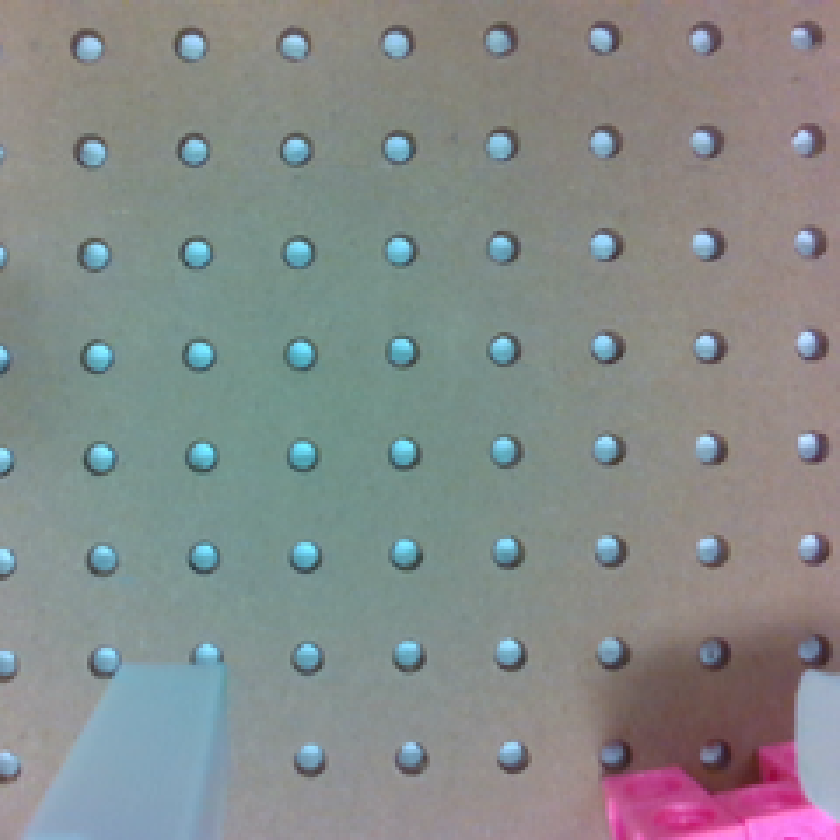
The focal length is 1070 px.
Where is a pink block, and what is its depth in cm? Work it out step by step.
Position in the image: (663, 803)
Edge pixels: (607, 803), (719, 803)
Size in the image = 719 - 607 = 112 px
Actual size ≈ 2.7 cm
Distance from the camera = focal length × actual size / size in the image = 1070 × 2.7 / 112 = 25.8 cm
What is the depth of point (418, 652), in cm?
27.0
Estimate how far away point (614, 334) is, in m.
0.268
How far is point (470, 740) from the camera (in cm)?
26.9
